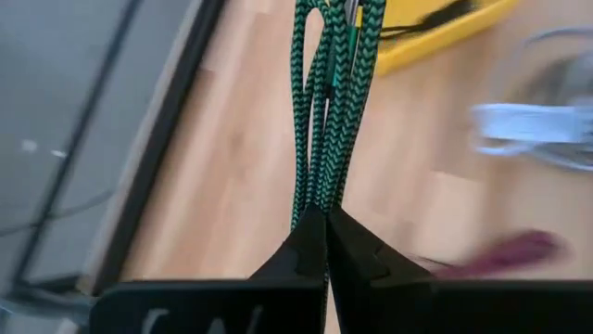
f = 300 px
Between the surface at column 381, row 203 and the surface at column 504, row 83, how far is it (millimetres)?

157 mm

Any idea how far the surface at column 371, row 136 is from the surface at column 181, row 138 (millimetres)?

190 mm

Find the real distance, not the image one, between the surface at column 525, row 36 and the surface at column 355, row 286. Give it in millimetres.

323 mm

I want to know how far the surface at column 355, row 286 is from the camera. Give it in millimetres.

68 mm

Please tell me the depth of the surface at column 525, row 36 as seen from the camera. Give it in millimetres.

276 mm

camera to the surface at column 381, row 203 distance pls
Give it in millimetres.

268 mm

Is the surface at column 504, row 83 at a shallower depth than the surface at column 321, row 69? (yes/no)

No

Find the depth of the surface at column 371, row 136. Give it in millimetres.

280 mm

